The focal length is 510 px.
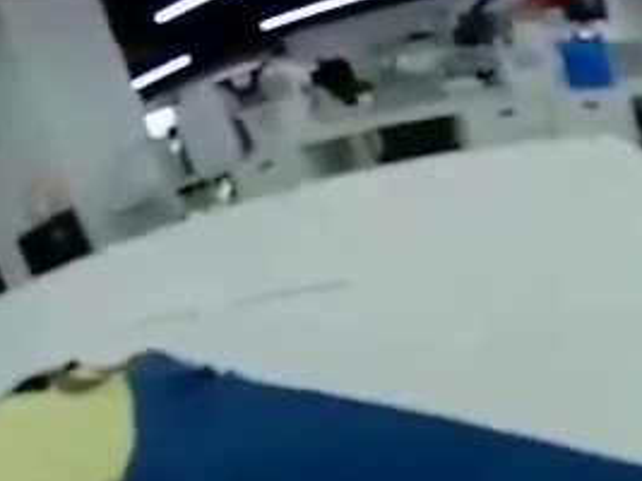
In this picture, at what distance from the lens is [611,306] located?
0.32 m

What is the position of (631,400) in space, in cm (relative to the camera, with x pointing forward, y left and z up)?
(22.9, -17.1, -7.3)

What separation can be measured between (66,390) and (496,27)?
6310 mm

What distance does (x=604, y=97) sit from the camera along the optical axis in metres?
2.01

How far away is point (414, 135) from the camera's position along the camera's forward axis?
326.2 cm

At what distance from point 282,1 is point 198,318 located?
20.389 feet

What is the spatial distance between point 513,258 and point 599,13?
516.4 cm

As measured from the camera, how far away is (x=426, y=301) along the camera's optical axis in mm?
410

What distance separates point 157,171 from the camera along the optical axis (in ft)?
8.85

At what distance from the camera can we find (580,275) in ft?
1.25

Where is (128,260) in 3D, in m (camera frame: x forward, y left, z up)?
(1.031, 0.407, -0.029)

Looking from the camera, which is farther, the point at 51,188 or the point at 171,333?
the point at 51,188

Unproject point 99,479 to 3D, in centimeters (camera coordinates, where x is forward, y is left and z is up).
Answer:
(27.9, 14.6, -14.9)

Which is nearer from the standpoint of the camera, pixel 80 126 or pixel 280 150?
pixel 280 150

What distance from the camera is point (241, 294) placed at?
0.57m

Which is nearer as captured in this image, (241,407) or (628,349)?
(628,349)

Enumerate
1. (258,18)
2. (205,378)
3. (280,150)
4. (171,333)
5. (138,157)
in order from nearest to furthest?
(205,378) < (171,333) < (280,150) < (138,157) < (258,18)

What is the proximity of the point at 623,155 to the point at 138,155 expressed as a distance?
8.237ft

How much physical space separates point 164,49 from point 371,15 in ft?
8.30

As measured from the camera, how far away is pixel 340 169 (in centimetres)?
282.9

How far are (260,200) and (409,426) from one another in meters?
0.91

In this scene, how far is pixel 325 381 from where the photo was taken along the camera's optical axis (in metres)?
0.34

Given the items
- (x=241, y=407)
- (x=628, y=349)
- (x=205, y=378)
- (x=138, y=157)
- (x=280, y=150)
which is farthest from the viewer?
(x=138, y=157)
